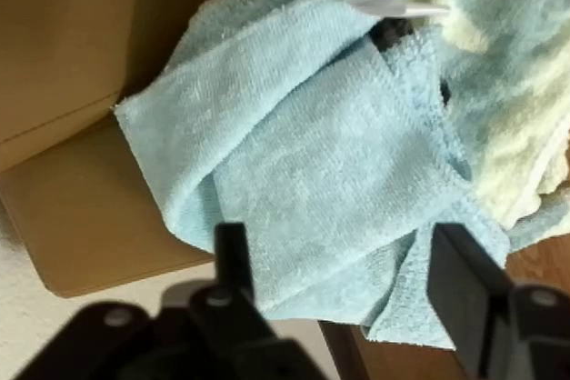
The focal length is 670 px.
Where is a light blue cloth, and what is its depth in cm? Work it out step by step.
Position in the image: (289, 136)
Opposite edges: (159, 206), (445, 123)
Size in the image = sqrt((445 - 159)^2 + (206 - 123)^2) = 298 px
Actual size: about 13.4 cm
Distance = focal length * actual size / size in the image = 670 * 13.4 / 298 = 30.1 cm
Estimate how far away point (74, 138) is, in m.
0.378
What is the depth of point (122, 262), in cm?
39.9
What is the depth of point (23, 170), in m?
0.398
